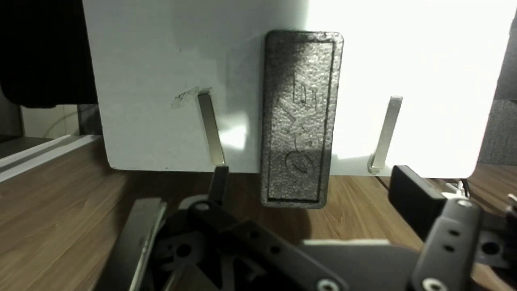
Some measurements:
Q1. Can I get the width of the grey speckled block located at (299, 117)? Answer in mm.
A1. My estimate is 46mm.

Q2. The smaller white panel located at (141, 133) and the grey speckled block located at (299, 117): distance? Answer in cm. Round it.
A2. ~14cm

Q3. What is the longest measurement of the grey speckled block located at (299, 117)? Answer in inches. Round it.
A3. I'd guess 5in.

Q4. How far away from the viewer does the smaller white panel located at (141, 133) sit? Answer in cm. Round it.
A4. Depth: 25cm.

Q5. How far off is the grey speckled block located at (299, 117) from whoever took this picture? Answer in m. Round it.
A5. Depth: 0.19m.

